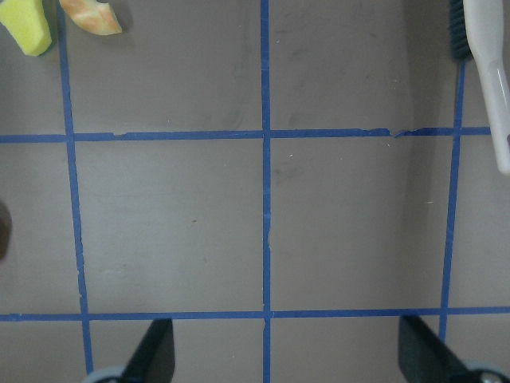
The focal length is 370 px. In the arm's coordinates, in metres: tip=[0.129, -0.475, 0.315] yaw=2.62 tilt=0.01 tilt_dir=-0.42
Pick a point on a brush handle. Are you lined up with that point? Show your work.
Brush handle: pixel (492, 77)
Where the gripper would land: (268, 213)
Offset right in the image ≈ 0.239 m
Offset up in the image ≈ 0.154 m
Image right, in the arm's axes = (cos(yaw), sin(yaw)) = (cos(2.62), sin(2.62)) = (-0.867, 0.498)
Image up, in the arm's axes = (-sin(yaw), cos(yaw)) = (-0.498, -0.867)
Move = offset right × image right + offset up × image up = 0.239 × (-0.867, 0.498) + 0.154 × (-0.498, -0.867) = (-0.284, -0.014) m
New position = tip + move = (0.129, -0.475) + (-0.284, -0.014) = (-0.155, -0.489) m
Distance to move = √((-0.284)² + (-0.014)²) = 0.284 m
Lined up (within 0.02 m)? 0.284 ≥ 0.02, so no
